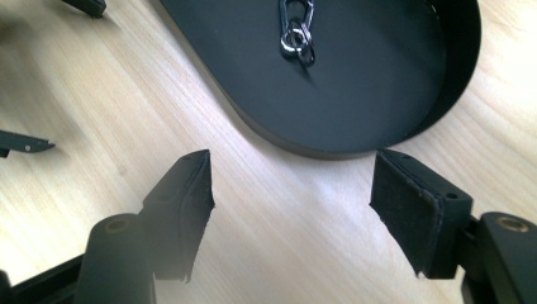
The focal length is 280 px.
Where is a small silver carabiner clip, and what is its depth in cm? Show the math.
Position in the image: (295, 41)
Opposite edges: (281, 32), (309, 32)
Size in the image = 309 - 281 = 28 px
Physical size ≈ 1.8 cm
Depth = focal length × physical size / size in the image = 280 × 1.8 / 28 = 18.0 cm
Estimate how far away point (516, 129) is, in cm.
17.1
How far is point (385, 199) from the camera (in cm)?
9.2
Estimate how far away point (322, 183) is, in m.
0.17
